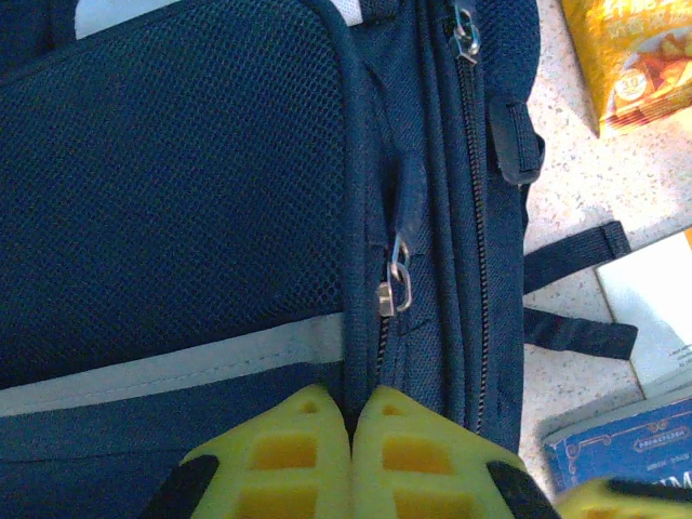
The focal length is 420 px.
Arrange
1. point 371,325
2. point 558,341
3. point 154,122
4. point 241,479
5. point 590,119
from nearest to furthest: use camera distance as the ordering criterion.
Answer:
point 241,479 → point 371,325 → point 154,122 → point 558,341 → point 590,119

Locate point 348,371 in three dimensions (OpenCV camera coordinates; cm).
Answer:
(0.1, 2.2, 8.2)

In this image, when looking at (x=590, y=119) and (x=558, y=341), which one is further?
(x=590, y=119)

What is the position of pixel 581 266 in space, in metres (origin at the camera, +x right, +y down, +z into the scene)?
(0.162, 0.005, 0.289)

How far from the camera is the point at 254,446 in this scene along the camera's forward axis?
0.067m

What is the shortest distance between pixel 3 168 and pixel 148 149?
0.048m

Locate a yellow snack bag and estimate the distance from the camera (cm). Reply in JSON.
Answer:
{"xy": [638, 54], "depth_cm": 28.8}

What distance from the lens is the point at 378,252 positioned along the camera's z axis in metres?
0.086

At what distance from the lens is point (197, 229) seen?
0.103m

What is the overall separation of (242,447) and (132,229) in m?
0.069

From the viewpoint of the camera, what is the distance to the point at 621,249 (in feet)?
0.961

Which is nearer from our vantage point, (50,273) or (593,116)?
(50,273)

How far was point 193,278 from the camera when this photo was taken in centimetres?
10.5

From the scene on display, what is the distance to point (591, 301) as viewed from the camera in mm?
289

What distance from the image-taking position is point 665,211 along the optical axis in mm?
304

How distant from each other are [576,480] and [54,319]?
29.9 cm

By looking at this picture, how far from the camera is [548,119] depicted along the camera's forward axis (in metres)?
0.299

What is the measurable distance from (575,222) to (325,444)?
0.936 feet
